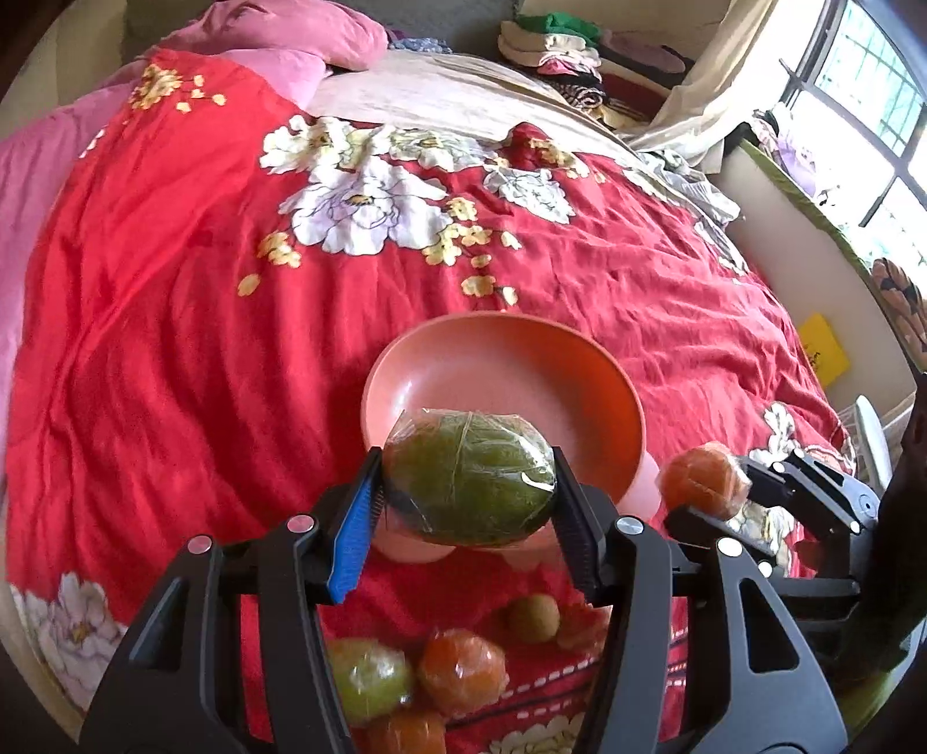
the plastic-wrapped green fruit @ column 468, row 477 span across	4.9 centimetres
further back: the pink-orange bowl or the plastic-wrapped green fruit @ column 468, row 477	the pink-orange bowl
